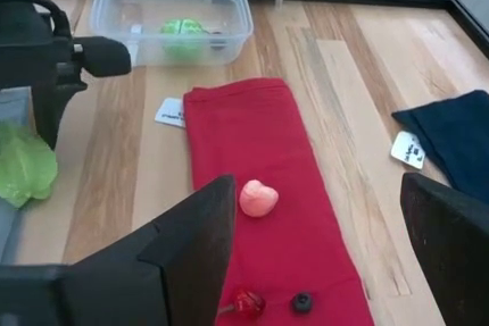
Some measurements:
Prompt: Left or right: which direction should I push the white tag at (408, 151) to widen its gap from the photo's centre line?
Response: Right

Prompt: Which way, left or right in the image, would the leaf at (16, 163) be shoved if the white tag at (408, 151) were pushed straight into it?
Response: Left

